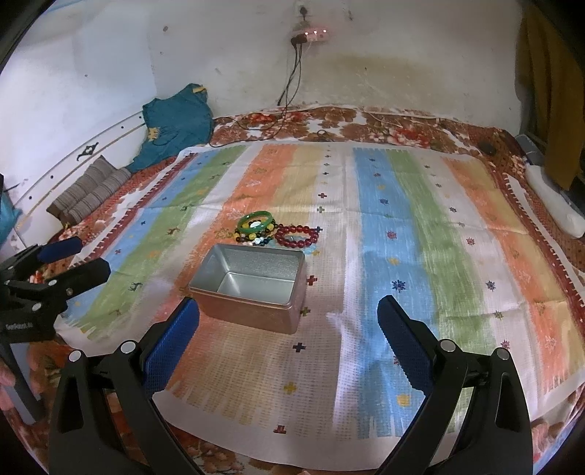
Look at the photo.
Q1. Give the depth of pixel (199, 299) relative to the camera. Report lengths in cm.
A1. Approximately 27.8 centimeters.

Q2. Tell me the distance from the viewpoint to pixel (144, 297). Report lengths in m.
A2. Approximately 0.328 meters.

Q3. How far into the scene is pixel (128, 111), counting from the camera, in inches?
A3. Approximately 33.6 inches.

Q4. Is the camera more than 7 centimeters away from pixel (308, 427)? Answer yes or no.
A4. Yes.

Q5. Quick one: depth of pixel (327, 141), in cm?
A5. Approximately 78.6 centimeters.

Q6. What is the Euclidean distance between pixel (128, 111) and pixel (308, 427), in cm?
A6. Approximately 146.9 centimeters.

